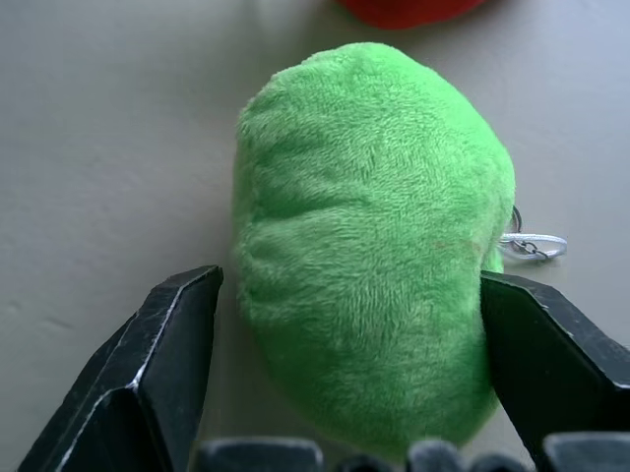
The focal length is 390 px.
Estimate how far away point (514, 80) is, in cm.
14.2
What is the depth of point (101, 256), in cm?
11.1
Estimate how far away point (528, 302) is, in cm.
7.5
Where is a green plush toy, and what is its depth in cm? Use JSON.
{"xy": [369, 246], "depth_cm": 7.4}
